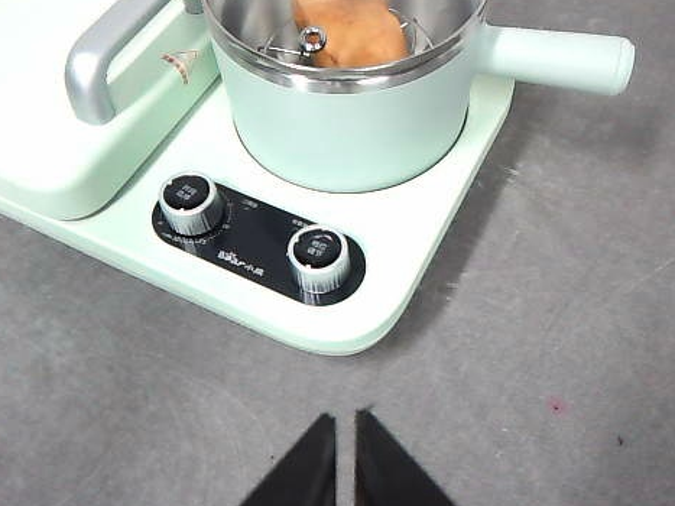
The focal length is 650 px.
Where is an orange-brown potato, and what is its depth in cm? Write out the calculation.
Pixel: (346, 6)
Opposite edges: (295, 19), (396, 19)
Apparent size = 396 - 295 = 101 px
True size ~ 5.9 cm
Distance from the camera = focal length * true size / apparent size = 650 * 5.9 / 101 = 38.0 cm
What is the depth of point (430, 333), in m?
0.40
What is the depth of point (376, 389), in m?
0.39
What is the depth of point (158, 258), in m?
0.38
